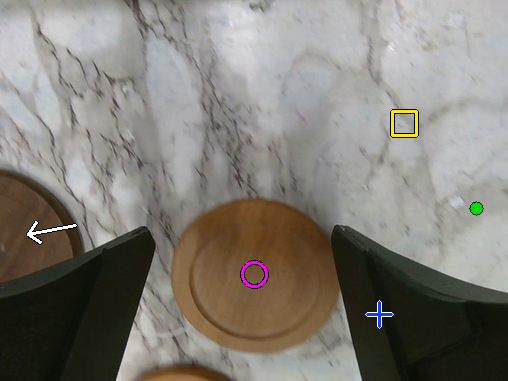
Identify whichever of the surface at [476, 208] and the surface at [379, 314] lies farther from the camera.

The surface at [476, 208]

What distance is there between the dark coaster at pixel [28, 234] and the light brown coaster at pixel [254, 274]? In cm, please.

12.4 centimetres

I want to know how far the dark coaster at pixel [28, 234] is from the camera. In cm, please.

16.6 centimetres

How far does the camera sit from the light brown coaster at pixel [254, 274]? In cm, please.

16.3 centimetres

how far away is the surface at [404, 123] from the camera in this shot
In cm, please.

14.5 centimetres

